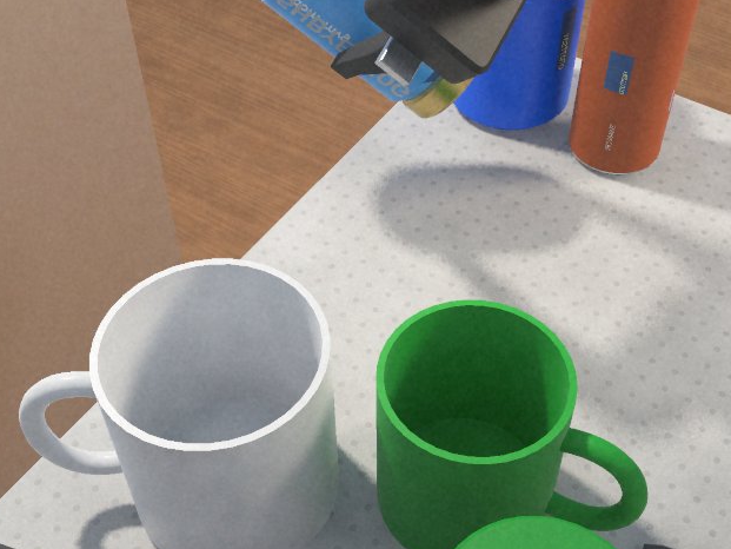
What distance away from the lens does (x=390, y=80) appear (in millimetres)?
525

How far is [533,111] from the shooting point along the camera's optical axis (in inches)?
24.29

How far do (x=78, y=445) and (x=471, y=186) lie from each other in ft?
0.849

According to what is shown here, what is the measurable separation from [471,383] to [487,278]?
9.7 centimetres

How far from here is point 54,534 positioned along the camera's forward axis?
0.462 m

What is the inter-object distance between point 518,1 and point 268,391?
209mm

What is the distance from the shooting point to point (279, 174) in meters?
1.822

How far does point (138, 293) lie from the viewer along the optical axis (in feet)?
1.390

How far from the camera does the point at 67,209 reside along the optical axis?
99.6cm

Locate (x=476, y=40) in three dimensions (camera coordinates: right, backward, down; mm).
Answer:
(45, -428, -95)

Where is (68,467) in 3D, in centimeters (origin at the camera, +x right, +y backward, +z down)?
(-12.6, -44.9, 8.2)

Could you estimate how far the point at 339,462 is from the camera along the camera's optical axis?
48.4 centimetres

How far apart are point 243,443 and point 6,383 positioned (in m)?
0.723

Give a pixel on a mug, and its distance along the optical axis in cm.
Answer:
[483, 409], 48.6 cm

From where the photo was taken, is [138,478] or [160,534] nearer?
[138,478]

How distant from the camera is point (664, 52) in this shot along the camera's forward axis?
538 millimetres
